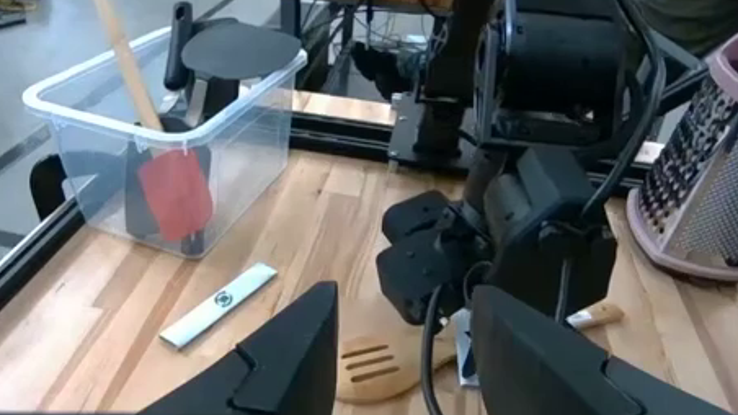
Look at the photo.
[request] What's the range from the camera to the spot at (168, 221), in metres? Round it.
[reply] 0.50 metres
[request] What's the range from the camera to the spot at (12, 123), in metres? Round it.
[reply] 2.39 metres
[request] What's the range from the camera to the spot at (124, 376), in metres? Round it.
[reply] 0.41 metres
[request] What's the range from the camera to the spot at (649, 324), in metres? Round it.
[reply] 0.51 metres
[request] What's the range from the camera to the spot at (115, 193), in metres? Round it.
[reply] 0.51 metres
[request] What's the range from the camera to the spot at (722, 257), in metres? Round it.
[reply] 0.54 metres
